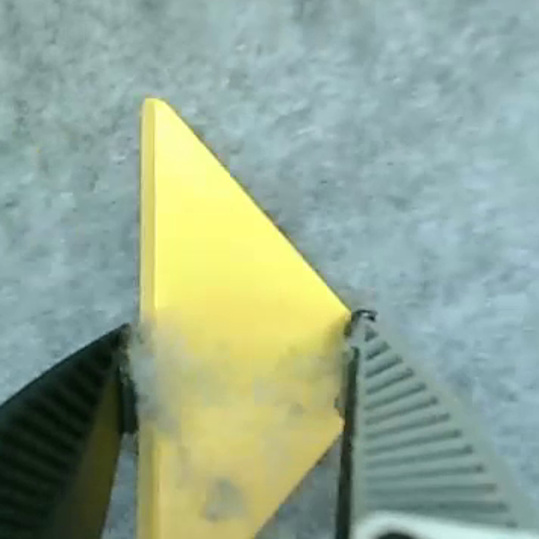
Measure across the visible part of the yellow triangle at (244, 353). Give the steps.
Real span ≈ 3.3 cm
Opposite edges: (140, 350), (338, 357)
Apparent span = √((338 - 140)² + (357 - 350)²) = 198 px
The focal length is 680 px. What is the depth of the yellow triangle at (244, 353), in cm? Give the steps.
Depth = focal length × real span / apparent span = 680 × 3.3 / 198 = 11.3 cm
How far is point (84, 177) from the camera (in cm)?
11.4
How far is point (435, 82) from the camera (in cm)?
10.7
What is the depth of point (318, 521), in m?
0.14
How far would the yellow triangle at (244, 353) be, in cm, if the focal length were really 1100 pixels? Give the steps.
Depth = focal length × real span / apparent span = 1100 × 3.3 / 198 = 18.3 cm
